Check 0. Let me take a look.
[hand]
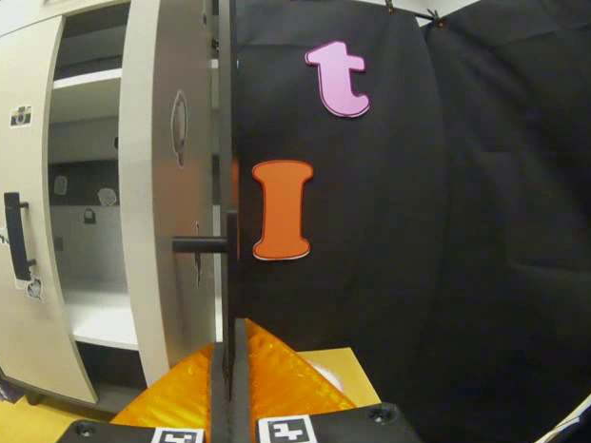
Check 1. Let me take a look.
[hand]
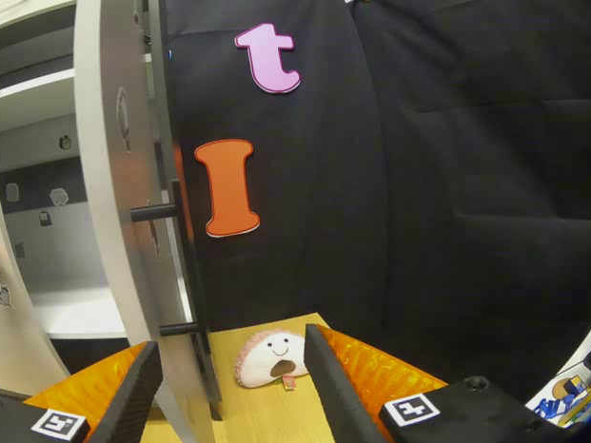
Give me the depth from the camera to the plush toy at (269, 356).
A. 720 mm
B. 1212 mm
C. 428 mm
A. 720 mm
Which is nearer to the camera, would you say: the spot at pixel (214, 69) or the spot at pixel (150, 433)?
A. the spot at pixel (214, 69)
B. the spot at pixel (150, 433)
B. the spot at pixel (150, 433)
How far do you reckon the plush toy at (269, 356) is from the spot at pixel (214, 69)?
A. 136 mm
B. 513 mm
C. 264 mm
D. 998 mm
D. 998 mm
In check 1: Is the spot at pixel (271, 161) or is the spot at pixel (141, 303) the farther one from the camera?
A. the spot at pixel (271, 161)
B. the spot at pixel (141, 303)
A. the spot at pixel (271, 161)
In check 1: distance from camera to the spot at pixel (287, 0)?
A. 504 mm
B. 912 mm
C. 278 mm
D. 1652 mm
B. 912 mm
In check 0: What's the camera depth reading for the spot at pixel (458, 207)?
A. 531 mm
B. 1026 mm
B. 1026 mm
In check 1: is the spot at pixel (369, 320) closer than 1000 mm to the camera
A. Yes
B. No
B. No
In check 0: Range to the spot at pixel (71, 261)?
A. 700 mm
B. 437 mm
A. 700 mm
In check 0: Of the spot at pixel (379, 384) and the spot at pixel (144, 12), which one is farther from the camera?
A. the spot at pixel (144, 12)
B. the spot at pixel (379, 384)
B. the spot at pixel (379, 384)
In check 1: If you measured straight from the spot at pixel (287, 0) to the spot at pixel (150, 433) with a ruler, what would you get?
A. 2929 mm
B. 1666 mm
B. 1666 mm
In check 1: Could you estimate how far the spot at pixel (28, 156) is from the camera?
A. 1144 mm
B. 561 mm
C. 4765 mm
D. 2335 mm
B. 561 mm
